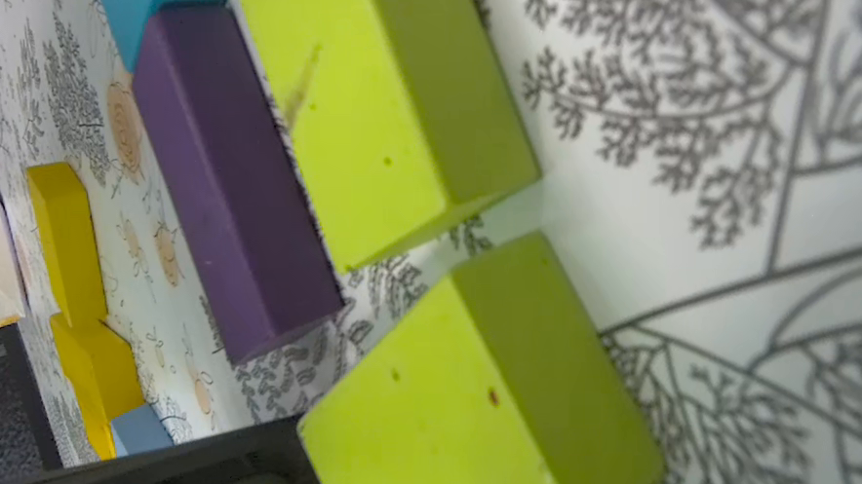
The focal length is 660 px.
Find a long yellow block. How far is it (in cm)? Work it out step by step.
Location: (61, 204)
Endpoints: (51, 163), (87, 325)
Apparent size = √((87 − 51)² + (325 − 163)²) = 166 px
Real size ≈ 6.7 cm
Depth = focal length × real size / apparent size = 660 × 6.7 / 166 = 26.6 cm
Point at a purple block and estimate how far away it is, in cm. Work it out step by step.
Location: (263, 265)
Endpoints: (171, 9), (289, 340)
Apparent size = √((289 − 171)² + (340 − 9)²) = 351 px
Real size ≈ 6.0 cm
Depth = focal length × real size / apparent size = 660 × 6.0 / 351 = 11.3 cm
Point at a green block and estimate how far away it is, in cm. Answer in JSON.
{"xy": [484, 452], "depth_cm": 7.4}
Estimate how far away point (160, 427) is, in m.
0.26
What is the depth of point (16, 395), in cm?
65.1
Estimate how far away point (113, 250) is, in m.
0.25
